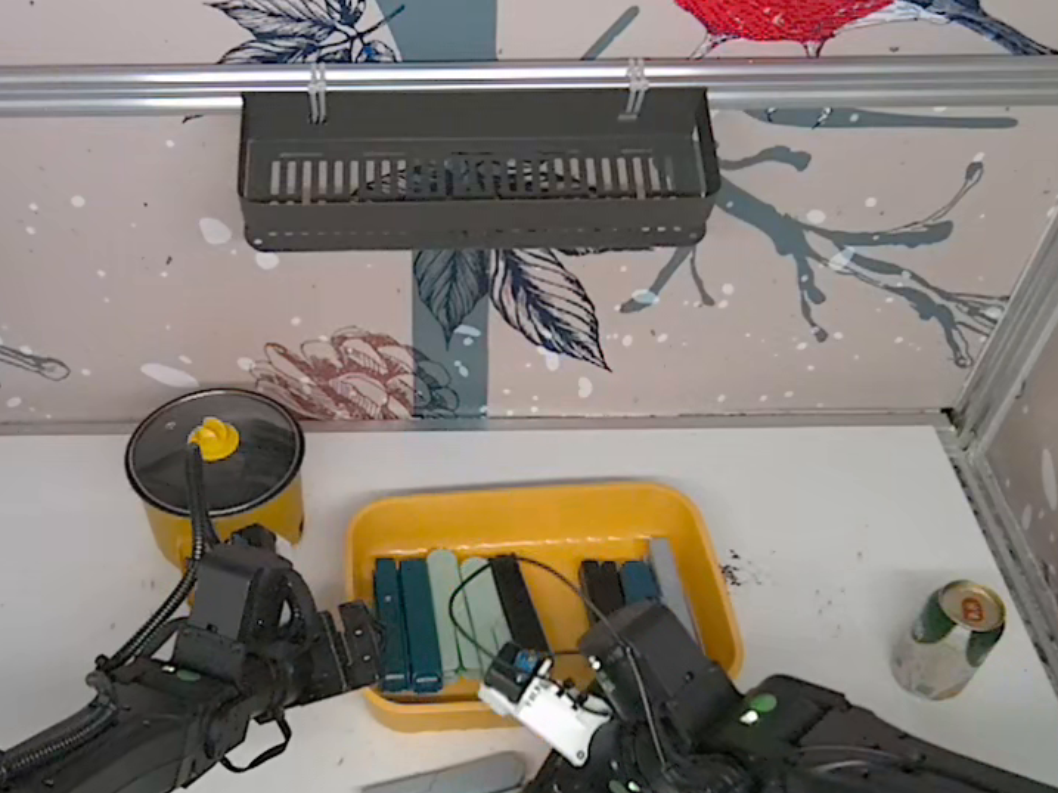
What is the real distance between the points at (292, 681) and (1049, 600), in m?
0.837
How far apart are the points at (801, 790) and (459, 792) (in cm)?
38.9
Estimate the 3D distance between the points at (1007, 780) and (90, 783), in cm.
46.4
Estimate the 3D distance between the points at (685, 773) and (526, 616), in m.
0.400
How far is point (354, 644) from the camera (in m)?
0.843
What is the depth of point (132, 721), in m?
0.618
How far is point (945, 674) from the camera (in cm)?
97.7
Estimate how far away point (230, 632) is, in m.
0.719
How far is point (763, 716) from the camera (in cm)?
62.5
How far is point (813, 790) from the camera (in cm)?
57.6
